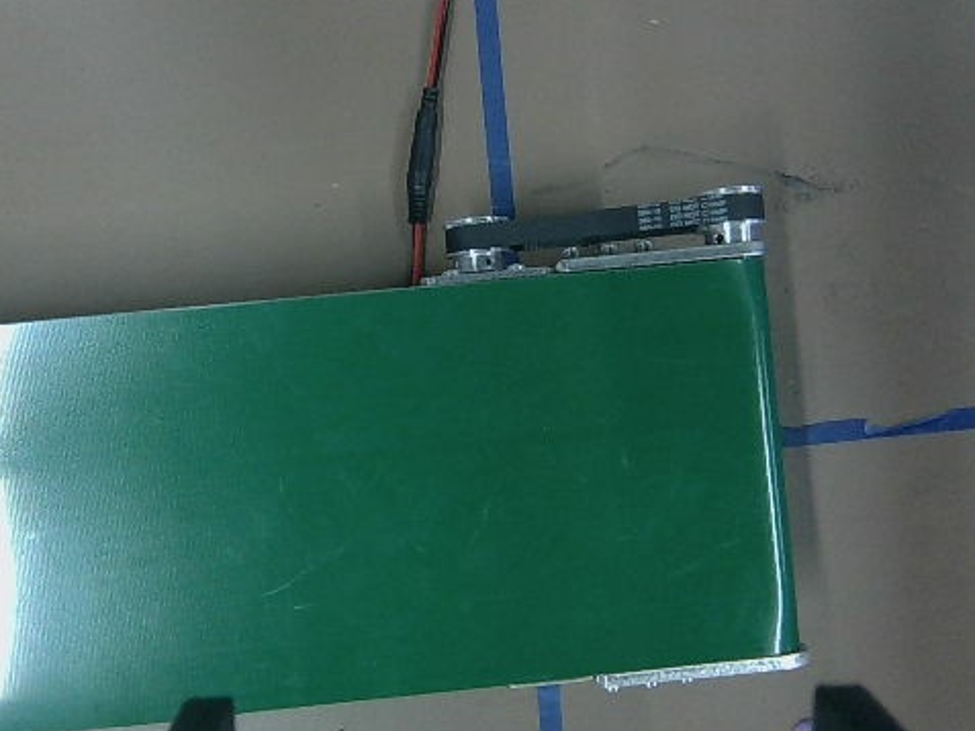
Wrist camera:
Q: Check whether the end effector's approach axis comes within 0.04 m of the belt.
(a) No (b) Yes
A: a
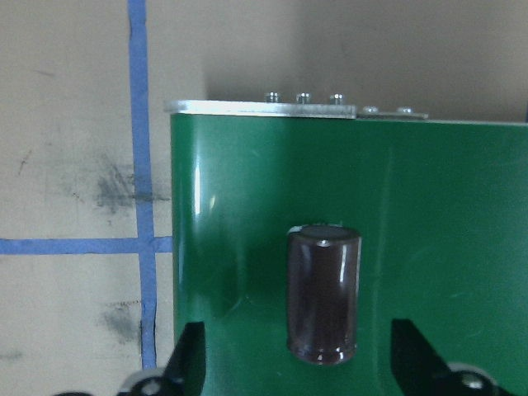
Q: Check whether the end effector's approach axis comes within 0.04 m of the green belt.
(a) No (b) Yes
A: a
